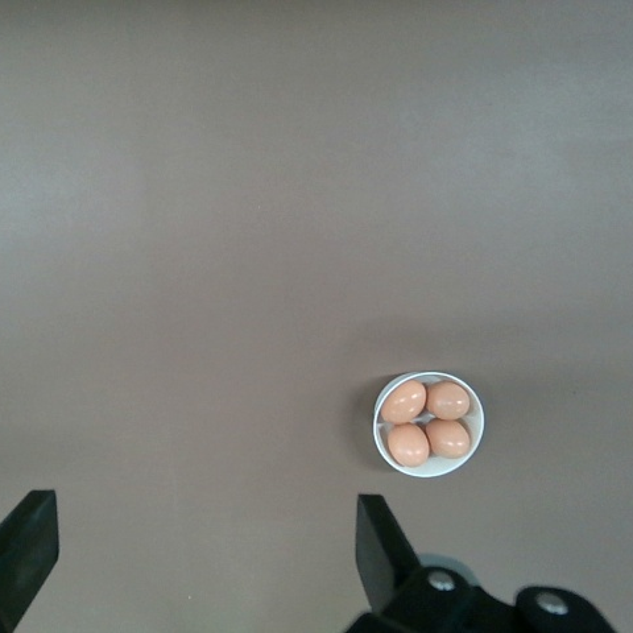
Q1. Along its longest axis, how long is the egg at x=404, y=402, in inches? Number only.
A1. 2.2

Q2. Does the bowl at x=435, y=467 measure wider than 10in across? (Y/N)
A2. N

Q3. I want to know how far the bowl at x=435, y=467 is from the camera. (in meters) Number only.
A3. 0.563

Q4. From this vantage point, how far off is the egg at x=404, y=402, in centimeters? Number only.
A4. 54.2

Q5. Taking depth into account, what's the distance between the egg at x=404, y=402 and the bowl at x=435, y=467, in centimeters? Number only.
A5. 8.9

